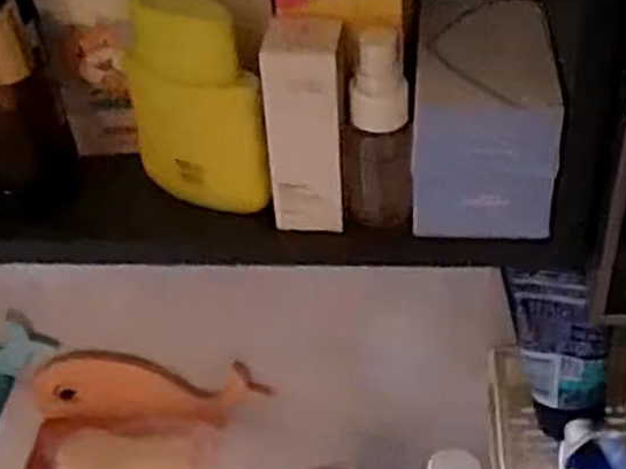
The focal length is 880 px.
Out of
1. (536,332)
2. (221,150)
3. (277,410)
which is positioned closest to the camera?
(221,150)

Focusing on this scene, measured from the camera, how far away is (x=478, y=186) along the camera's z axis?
37.5 cm

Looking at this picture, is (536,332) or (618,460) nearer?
(618,460)

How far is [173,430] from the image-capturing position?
66.5 centimetres

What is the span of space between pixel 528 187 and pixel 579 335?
0.190 metres

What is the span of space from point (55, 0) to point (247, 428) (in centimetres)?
34.6

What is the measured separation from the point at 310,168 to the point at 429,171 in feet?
0.165

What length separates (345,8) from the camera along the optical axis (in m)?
0.355

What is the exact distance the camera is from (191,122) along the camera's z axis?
1.269 ft

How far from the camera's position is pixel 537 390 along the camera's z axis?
557 millimetres

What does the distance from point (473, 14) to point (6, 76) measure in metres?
0.199

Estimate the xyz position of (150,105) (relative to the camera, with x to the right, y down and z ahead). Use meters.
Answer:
(-0.068, -0.056, 0.393)

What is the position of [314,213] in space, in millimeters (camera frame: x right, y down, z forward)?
(2, -9, 388)

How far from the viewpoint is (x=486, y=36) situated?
1.280 ft

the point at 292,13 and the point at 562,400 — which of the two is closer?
the point at 292,13

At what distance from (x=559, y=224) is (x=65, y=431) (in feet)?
1.359

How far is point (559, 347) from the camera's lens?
21.17 inches

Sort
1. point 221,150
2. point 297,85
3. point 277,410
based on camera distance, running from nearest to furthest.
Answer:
point 297,85 < point 221,150 < point 277,410

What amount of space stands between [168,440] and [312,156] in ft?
1.174

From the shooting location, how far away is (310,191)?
0.381 m

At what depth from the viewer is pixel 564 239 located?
1.251 ft

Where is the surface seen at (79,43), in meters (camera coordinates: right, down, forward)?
(-0.101, -0.086, 0.414)

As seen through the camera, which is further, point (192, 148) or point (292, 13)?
point (192, 148)
